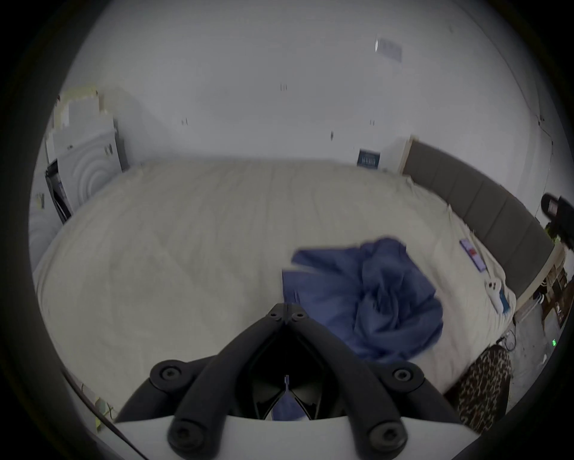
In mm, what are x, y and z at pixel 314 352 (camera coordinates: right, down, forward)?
(12, 55, 64)

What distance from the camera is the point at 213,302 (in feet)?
0.847

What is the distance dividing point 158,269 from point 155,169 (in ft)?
2.681

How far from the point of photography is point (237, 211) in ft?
1.538

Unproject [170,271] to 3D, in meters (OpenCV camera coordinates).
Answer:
(-0.242, 0.084, 0.289)

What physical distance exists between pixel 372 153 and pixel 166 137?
4.879 ft

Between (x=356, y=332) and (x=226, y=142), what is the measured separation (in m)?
1.165

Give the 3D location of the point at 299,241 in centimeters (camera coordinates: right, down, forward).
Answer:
(2.7, 2.7, 39.8)

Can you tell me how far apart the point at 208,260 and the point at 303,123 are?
0.986 meters

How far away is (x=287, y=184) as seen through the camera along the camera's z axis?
653 millimetres

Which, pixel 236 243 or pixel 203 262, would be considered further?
pixel 236 243

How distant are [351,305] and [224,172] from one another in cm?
73.0

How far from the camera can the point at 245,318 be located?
9.66 inches

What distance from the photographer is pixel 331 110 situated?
871mm

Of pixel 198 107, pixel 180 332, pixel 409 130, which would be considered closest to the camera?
pixel 180 332

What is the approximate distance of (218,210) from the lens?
46.4 cm

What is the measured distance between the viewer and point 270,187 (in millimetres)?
608

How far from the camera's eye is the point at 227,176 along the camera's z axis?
0.673m

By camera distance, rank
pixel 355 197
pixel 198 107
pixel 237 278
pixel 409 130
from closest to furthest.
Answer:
pixel 237 278 → pixel 355 197 → pixel 198 107 → pixel 409 130

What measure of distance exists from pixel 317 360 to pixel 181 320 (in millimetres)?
264

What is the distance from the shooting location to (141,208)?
0.444 meters

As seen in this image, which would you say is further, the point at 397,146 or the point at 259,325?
the point at 397,146

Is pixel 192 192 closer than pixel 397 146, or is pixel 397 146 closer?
pixel 192 192
